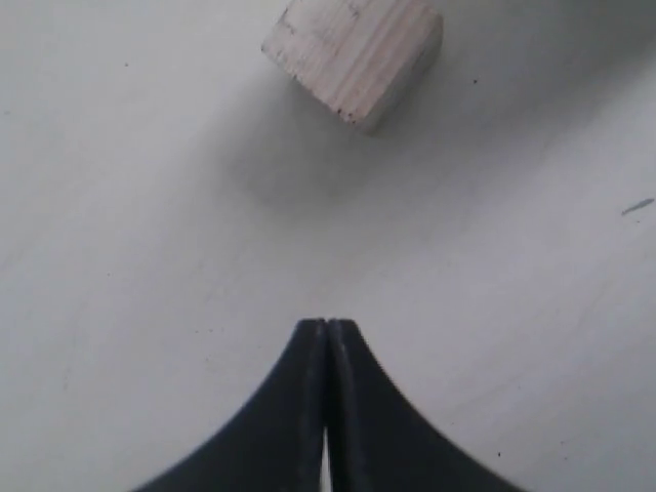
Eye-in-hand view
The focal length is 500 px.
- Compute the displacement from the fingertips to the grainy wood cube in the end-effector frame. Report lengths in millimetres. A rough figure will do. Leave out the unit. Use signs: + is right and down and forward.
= (+9, -66, +97)
